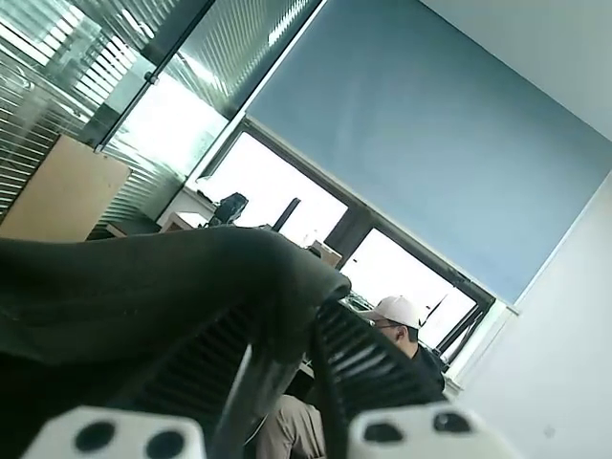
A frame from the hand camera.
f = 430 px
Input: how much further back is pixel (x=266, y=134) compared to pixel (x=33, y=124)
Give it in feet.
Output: 4.1
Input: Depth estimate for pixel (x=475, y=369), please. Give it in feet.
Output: 8.0
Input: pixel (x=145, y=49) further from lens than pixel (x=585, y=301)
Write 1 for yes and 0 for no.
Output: 0
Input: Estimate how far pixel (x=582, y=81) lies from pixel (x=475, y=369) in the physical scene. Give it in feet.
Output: 5.5
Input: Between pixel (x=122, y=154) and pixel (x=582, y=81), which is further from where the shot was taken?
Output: pixel (x=582, y=81)
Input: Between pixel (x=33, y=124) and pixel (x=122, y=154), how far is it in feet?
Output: 1.6
